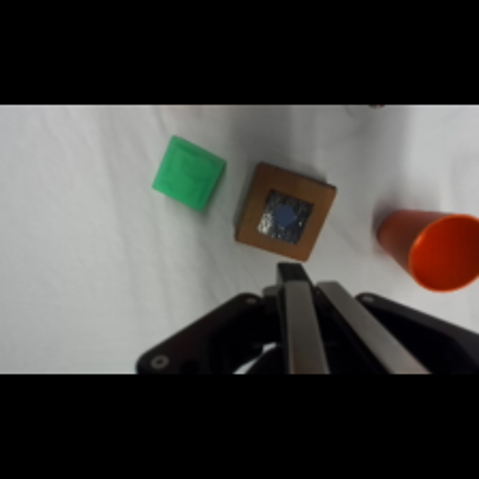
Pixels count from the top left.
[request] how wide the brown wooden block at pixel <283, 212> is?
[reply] Around 8.9 centimeters across.
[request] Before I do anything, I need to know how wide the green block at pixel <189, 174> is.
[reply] About 5.6 centimeters, judging by the image.
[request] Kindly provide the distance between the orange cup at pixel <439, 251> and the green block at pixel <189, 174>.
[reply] Approximately 29.8 centimeters.
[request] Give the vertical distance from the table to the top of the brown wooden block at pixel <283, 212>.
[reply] It reaches 3.9 centimeters.
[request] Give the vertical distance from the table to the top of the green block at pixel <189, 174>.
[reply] It reaches 5.3 centimeters.
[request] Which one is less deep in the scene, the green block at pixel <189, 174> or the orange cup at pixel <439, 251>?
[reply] The nearer one is the green block.
